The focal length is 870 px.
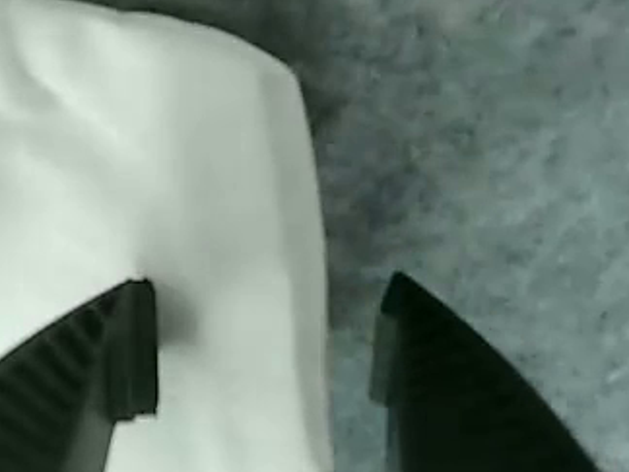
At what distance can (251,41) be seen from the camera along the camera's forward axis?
0.120m

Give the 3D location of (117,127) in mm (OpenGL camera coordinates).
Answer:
(-27, 15, -117)

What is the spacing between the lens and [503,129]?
0.140 m

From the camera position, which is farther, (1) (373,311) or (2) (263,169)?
(1) (373,311)

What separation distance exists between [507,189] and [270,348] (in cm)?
4.6

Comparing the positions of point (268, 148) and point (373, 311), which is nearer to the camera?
point (268, 148)

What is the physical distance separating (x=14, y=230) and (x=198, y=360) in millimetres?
37

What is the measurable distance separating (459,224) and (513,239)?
0.036ft

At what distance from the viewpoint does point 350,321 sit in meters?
0.159

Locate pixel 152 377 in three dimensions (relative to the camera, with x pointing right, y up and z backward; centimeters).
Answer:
(-2.3, -2.0, -12.4)

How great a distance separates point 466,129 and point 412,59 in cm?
1.6

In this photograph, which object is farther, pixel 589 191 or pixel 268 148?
pixel 589 191

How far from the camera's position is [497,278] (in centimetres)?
16.0

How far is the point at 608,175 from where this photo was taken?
0.150 metres

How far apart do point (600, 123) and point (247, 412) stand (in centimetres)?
7.3

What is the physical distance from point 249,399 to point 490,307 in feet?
0.155

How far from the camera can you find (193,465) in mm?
154

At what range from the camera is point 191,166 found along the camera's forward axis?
0.401 ft

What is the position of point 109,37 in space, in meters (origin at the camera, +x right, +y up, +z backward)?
(-0.026, 0.026, -0.110)

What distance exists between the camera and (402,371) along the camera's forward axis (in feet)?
0.364

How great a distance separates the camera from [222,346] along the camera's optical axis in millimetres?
141
